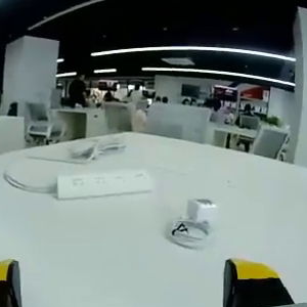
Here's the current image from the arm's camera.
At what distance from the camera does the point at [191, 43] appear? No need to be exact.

approximately 438 centimetres

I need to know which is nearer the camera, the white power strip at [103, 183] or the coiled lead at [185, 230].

the coiled lead

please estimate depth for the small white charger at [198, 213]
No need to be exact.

approximately 34 centimetres

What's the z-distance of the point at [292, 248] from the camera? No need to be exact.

approximately 28 centimetres

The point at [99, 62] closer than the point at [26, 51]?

no

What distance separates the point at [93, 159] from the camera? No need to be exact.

approximately 68 centimetres

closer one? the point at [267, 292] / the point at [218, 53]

the point at [267, 292]

